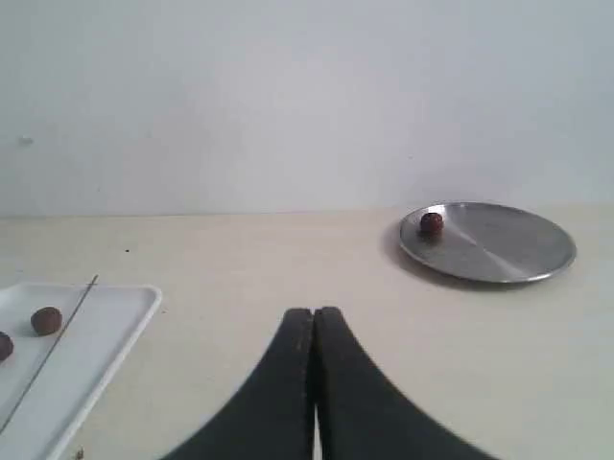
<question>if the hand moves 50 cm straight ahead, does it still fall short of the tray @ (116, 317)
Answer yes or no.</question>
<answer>No.</answer>
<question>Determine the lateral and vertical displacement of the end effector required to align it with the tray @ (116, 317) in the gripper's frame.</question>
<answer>Left by 0.190 m / down by 0.197 m.</answer>
